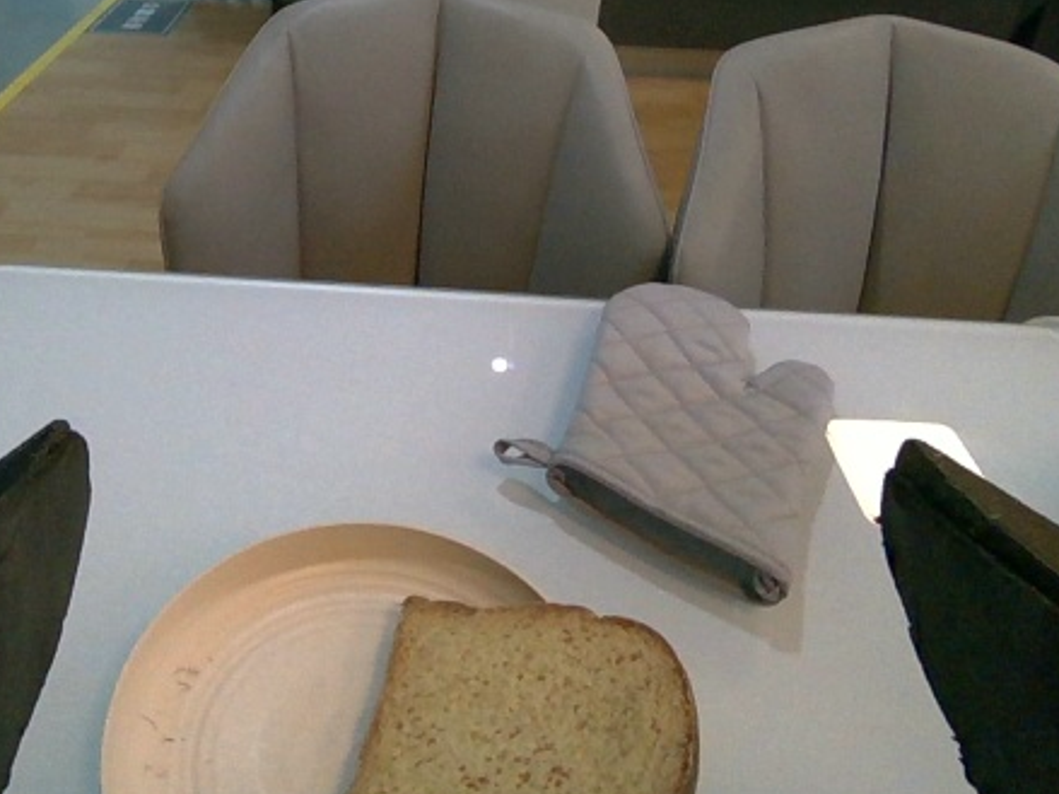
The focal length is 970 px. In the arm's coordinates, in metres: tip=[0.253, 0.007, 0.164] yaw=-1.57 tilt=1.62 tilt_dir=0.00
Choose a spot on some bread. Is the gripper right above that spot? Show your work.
Bread: pixel (527, 717)
Where the gripper would land: below the picture
Gap right in the picture ≈ 0.059 m
Gap up in the picture ≈ 0.196 m
Picture right, in the arm's axes = (cos(yaw), sin(yaw)) = (cos(-1.57), sin(-1.57)) = (0.001, -1.000)
Picture up, in the arm's axes = (-sin(yaw), cos(yaw)) = (1.000, 0.001)
Move = gap right * picture right + gap up * picture up = 0.059 * (0.001, -1.000) + 0.196 * (1.000, 0.001) = (0.196, -0.059) m
New position = tip + move = (0.253, 0.007) + (0.196, -0.059) = (0.449, -0.052) m
Length of the move = sqrt(0.196^2 + (-0.059)^2) = 0.205 m
Lined up (within 0.02 m)? 0.205 >= 0.02, so no
